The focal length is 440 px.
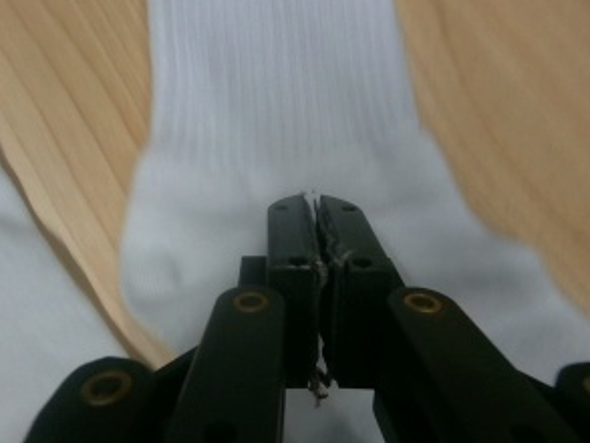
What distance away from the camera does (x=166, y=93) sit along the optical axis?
0.392ft

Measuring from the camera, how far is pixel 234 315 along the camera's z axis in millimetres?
68

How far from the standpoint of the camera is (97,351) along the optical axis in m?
0.106

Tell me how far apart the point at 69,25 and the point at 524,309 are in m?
0.149

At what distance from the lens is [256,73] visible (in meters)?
0.124

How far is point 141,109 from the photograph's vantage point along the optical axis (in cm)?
11.8

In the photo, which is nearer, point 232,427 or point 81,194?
point 232,427

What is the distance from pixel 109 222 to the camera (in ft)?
0.367

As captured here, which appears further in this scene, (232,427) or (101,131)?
(101,131)

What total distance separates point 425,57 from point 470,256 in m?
0.059

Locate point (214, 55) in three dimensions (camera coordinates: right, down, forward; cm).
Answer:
(-2.3, -4.8, 12.3)

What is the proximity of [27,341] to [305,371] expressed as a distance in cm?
7.2

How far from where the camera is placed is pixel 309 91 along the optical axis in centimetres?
12.5

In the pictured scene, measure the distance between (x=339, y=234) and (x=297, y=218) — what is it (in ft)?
0.034

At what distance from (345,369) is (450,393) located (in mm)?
28

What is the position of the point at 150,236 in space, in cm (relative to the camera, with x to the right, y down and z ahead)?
(-3.8, 0.4, 11.3)

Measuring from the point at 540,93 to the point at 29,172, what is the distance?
5.79 inches

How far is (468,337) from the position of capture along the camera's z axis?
0.214 feet

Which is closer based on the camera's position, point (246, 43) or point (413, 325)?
point (413, 325)

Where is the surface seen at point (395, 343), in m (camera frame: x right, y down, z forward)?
(0.016, 0.019, 0.070)

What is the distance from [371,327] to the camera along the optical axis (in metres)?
0.079
